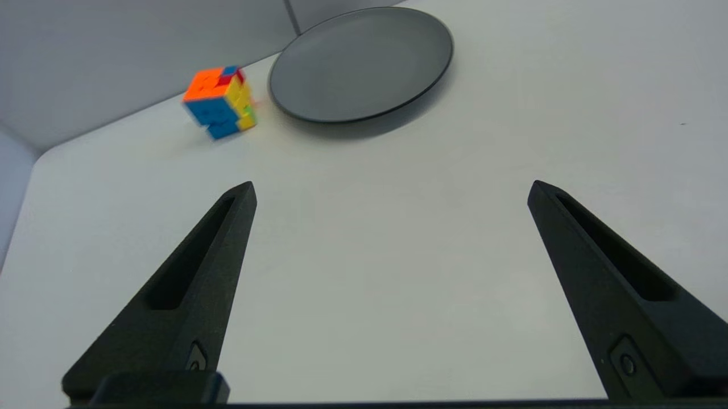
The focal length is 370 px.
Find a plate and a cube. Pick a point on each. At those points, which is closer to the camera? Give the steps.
Plate: pixel (361, 63), depth ≈ 45.7 cm
Cube: pixel (220, 100), depth ≈ 40.0 cm
Comparison: 40.0 < 45.7
Closer to the camera: cube
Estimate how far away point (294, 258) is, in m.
0.322
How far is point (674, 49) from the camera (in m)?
0.369
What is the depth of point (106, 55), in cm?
45.5
